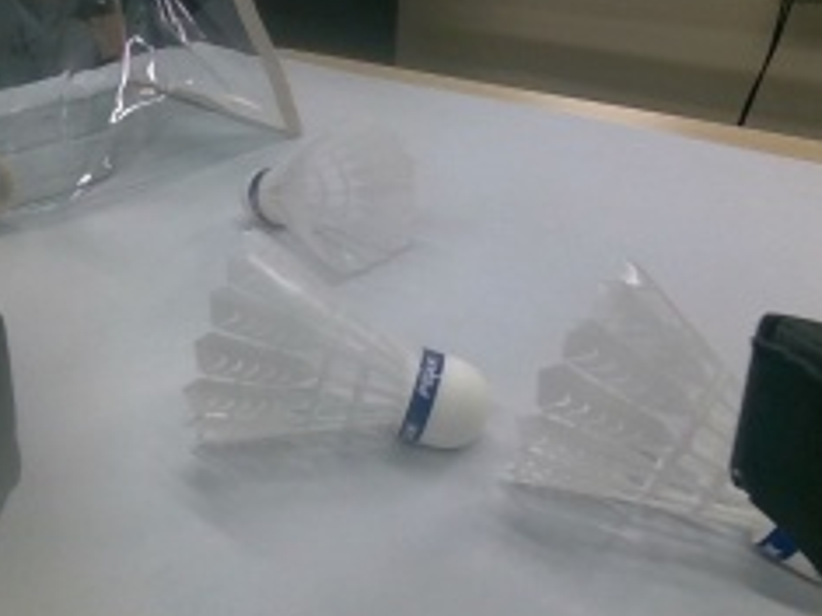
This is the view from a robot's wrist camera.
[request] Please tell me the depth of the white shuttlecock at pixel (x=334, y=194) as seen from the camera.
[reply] approximately 32.1 cm
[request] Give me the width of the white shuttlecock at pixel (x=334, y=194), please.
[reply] approximately 5.9 cm
